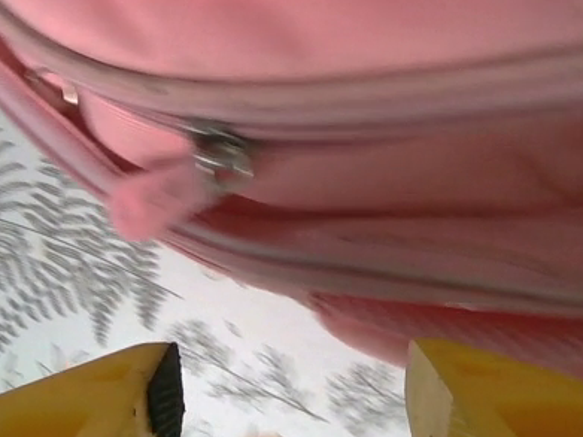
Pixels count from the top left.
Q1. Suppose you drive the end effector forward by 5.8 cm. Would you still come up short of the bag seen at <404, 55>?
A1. Nope.

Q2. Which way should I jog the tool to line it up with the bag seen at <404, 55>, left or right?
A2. right

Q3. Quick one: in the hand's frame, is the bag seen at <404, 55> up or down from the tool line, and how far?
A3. Up: 4.5 cm.

